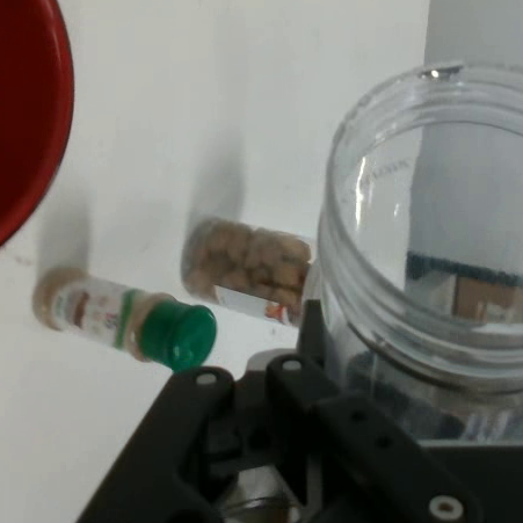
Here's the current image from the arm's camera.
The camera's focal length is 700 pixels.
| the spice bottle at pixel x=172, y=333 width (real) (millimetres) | 32 |
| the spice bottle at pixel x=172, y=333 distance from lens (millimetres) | 354 |
